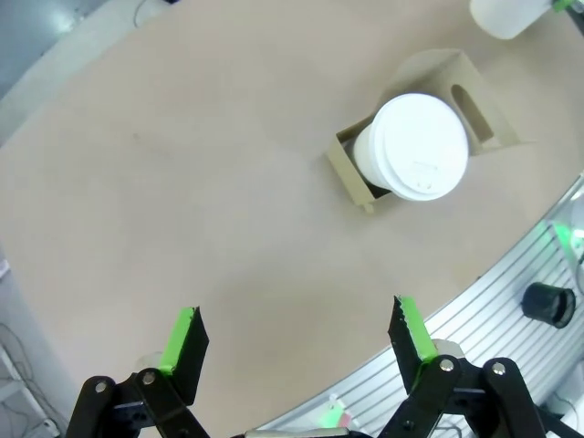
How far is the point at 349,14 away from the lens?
1.406 ft

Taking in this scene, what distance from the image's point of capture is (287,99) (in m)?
0.427

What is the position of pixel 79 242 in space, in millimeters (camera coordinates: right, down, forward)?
(-314, 27, 420)

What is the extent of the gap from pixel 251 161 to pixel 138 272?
218 mm

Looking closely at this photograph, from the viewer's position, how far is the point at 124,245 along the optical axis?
0.422 meters

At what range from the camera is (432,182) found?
248 mm

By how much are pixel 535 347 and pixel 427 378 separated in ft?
2.495

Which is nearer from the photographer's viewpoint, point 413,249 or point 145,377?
point 145,377

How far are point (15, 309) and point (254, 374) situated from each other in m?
1.631

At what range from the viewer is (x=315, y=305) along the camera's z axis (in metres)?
0.426

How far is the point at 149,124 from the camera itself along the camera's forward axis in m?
0.423

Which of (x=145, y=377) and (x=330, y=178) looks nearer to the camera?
(x=145, y=377)

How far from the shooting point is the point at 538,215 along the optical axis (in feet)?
1.419

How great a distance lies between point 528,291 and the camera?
583mm

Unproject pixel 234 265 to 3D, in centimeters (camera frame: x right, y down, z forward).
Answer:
(-7.5, 5.4, 42.4)

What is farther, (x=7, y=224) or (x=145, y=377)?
(x=7, y=224)

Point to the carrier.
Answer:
(474,101)

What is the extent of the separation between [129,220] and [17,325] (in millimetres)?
1559
